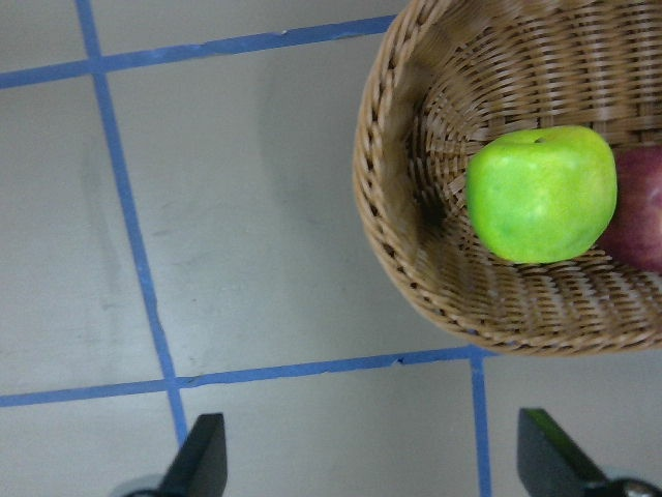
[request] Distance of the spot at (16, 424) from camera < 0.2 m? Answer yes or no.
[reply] No
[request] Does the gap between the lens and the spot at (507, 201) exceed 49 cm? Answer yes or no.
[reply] No
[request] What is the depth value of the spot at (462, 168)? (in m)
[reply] It's roughly 0.325 m from the lens.
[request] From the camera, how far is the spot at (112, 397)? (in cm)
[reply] I'd estimate 37.7 cm.
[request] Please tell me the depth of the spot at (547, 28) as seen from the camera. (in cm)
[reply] Estimated at 30.4 cm.
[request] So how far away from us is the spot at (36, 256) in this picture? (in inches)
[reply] I'd estimate 13.8 in.
